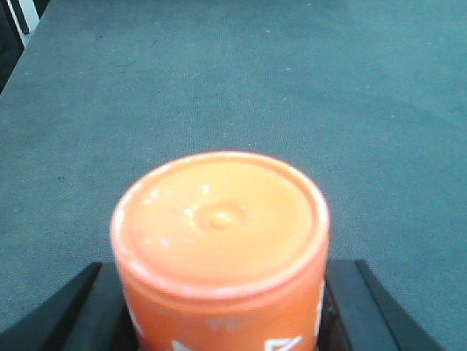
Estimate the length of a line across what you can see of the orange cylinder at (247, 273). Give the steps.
True size ≈ 4.1 cm
Edges: (119, 273), (323, 273)
Apparent size = 323 - 119 = 204 px
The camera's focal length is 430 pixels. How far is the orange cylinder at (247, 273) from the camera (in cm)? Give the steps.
Distance = focal length · true size / apparent size = 430 · 4.1 / 204 = 8.6 cm
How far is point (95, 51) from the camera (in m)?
0.687
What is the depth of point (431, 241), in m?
0.457
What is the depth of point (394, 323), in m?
0.086
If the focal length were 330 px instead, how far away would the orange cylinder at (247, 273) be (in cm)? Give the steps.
Distance = focal length · true size / apparent size = 330 · 4.1 / 204 = 6.6 cm
